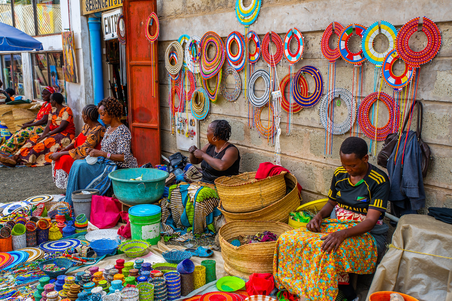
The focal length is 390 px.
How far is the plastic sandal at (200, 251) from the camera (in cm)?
398.0
